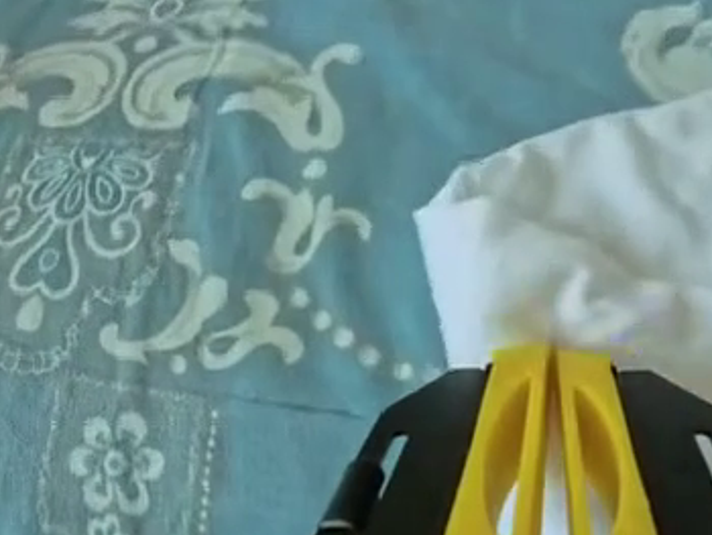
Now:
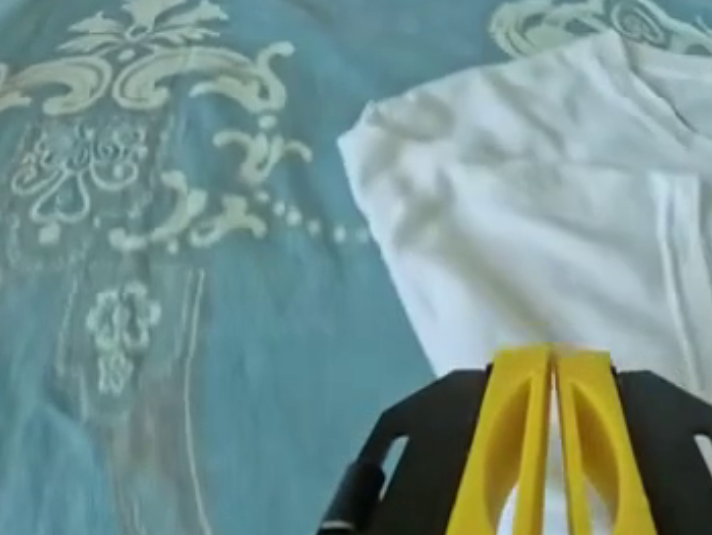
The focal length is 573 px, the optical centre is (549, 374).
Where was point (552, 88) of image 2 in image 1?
[701, 153]
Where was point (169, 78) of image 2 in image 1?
[195, 84]
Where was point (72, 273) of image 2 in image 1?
[54, 382]
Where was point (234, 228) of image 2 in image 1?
[260, 346]
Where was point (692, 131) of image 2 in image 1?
out of view
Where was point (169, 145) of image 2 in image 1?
[184, 193]
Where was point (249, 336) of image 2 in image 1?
[276, 523]
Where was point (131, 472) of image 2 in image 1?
out of view
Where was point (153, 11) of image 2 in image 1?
out of view
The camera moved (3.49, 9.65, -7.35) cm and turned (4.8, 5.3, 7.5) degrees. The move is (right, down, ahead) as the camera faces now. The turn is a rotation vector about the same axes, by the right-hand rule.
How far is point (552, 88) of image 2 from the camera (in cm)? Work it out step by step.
Same point in image 1: (701, 153)
Lens distortion: too large to triangulate
Depth by eye ≈ 35.5 cm
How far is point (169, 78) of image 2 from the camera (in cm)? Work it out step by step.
Same point in image 1: (195, 84)
Lens distortion: too large to triangulate
Depth by eye ≈ 30.5 cm
